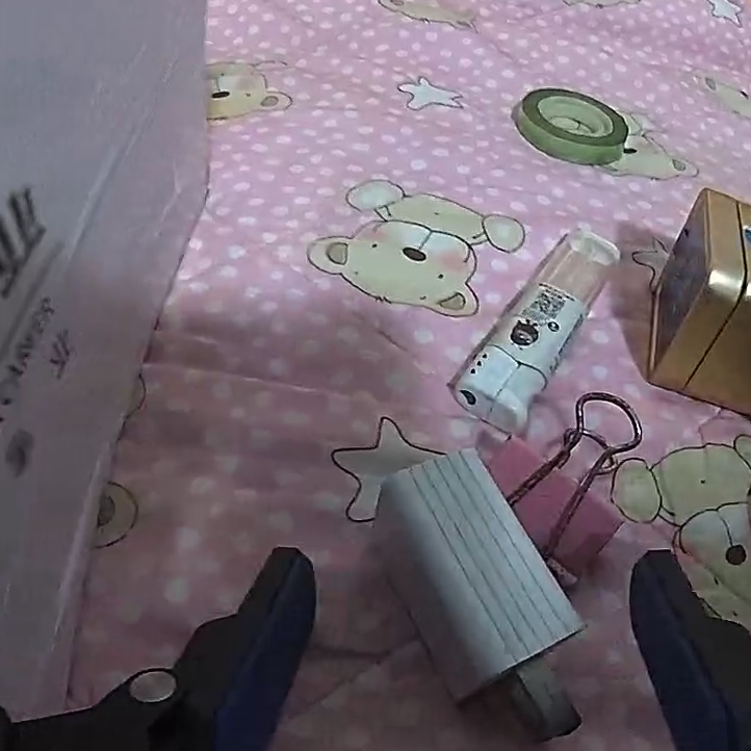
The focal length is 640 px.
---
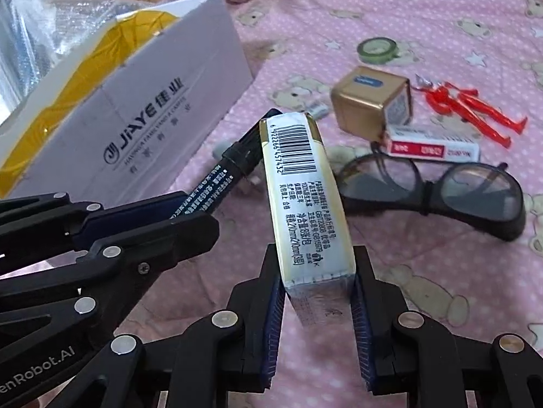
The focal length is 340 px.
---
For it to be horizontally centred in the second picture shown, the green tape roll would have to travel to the left.
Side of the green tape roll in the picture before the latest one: right.
